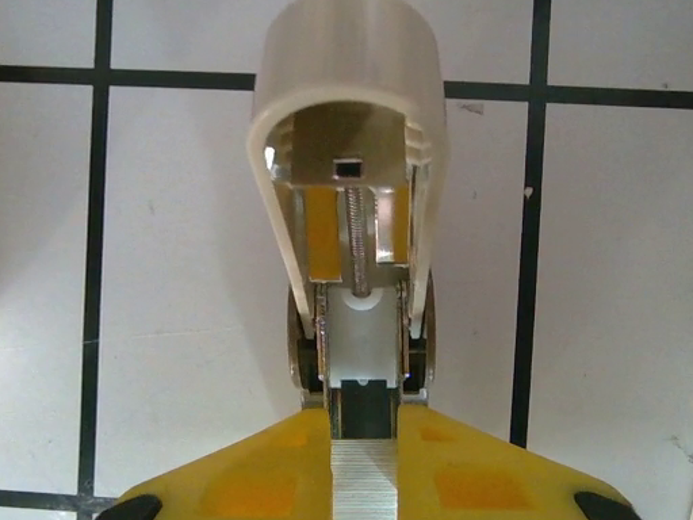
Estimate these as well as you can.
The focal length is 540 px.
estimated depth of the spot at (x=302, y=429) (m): 0.08
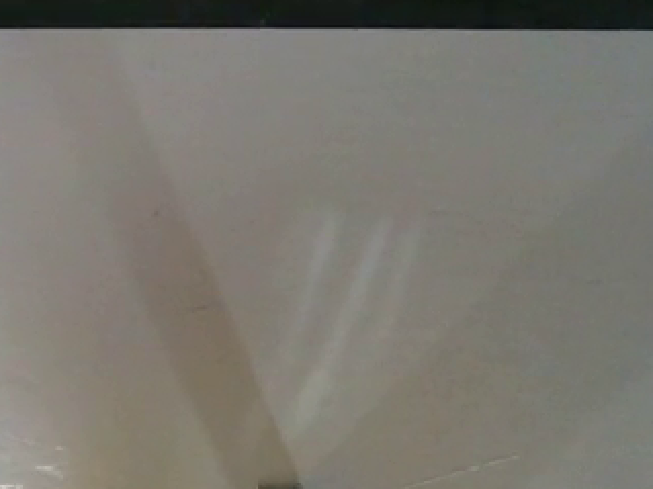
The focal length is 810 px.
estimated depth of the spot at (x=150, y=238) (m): 0.10
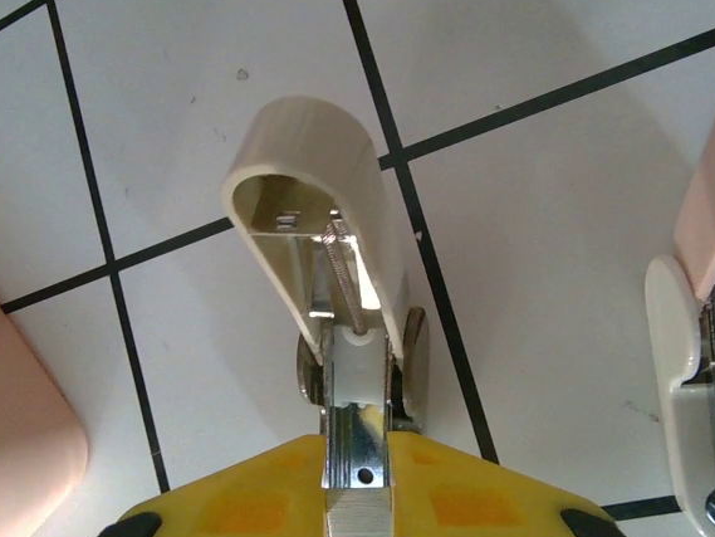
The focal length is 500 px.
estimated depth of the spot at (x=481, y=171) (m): 0.13
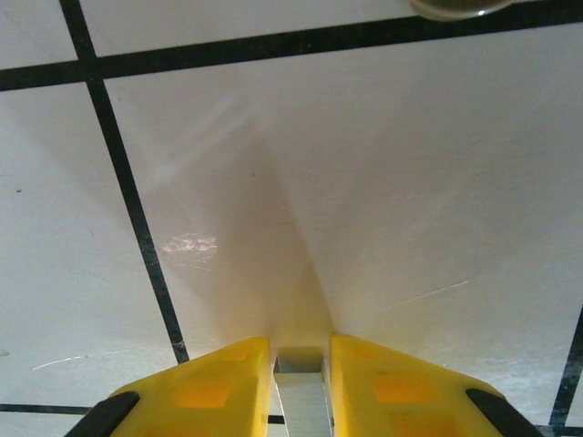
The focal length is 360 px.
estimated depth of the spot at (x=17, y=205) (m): 0.09
